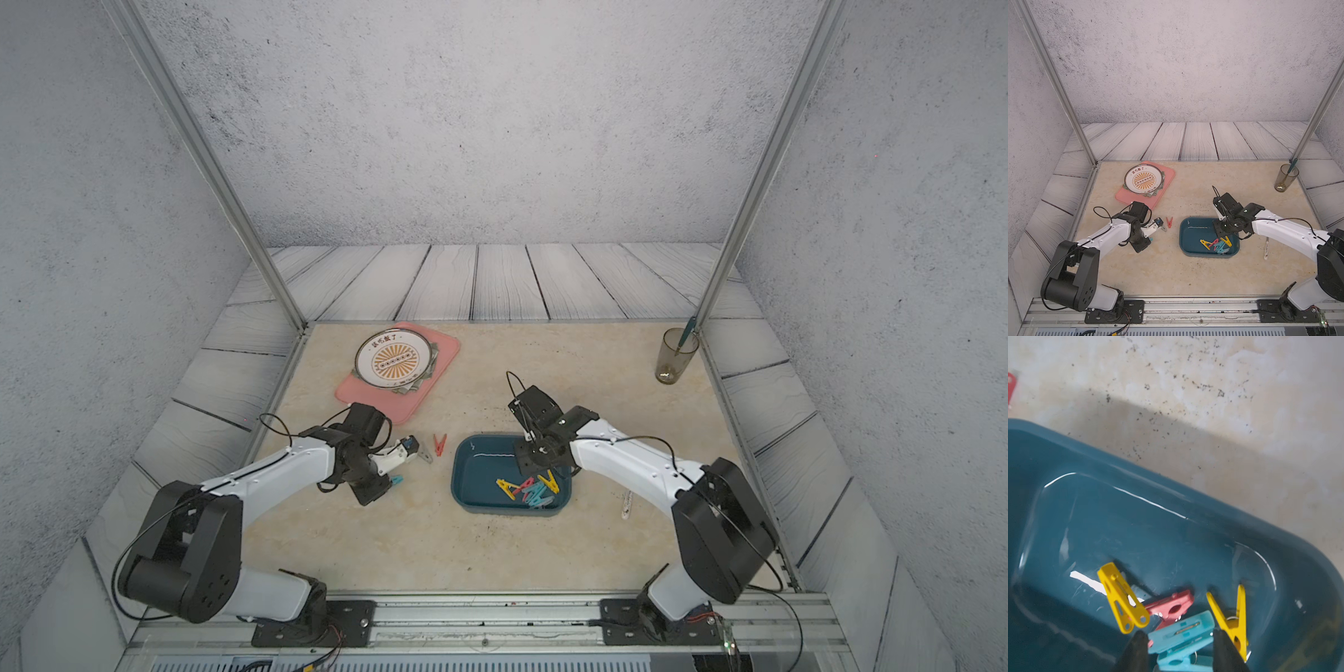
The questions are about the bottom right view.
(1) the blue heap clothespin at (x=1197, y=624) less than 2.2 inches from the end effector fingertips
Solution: no
